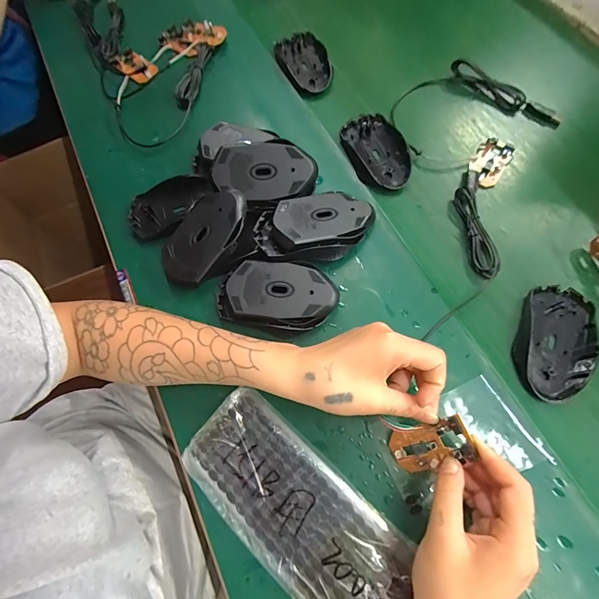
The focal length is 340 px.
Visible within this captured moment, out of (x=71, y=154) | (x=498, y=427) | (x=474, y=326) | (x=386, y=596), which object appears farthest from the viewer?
(x=71, y=154)

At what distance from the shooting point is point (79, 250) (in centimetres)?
97.9

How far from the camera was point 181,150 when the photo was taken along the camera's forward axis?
0.447 meters

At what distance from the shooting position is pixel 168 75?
464 mm

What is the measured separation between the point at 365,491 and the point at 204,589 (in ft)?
0.753

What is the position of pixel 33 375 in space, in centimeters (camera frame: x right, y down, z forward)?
(-19.3, 5.5, 24.9)

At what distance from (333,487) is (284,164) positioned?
0.318m

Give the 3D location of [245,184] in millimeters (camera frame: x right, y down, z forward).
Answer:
(-59, -125, 375)

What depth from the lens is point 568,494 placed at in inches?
11.40

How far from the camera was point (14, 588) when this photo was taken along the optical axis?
164 mm

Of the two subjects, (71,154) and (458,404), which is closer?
(458,404)

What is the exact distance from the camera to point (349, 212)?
367 mm

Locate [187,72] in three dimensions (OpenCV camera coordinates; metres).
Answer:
(-0.153, -0.309, 0.468)

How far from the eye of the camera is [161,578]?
328mm

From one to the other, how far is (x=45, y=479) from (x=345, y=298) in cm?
28.1

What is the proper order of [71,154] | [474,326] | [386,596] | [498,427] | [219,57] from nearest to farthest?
1. [386,596]
2. [498,427]
3. [474,326]
4. [219,57]
5. [71,154]

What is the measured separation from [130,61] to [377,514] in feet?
2.152

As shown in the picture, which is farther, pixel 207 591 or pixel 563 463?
pixel 207 591

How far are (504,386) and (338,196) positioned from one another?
0.833ft

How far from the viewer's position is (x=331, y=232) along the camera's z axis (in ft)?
1.151

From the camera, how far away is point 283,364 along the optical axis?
27.2 cm

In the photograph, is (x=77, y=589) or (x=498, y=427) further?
(x=498, y=427)

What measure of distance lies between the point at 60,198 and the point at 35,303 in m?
0.737
